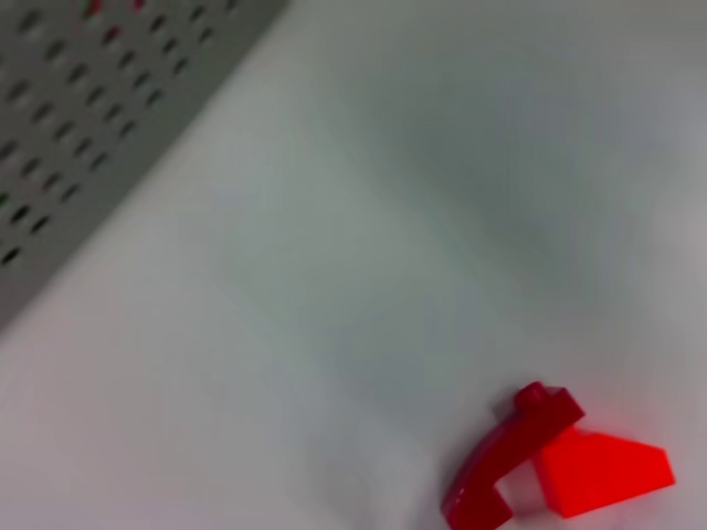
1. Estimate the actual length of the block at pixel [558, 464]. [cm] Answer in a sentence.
At its longest, the block at pixel [558, 464] measures roughly 3.4 cm.
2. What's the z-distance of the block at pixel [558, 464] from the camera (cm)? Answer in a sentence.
The block at pixel [558, 464] lies at roughly 18.2 cm from the camera.
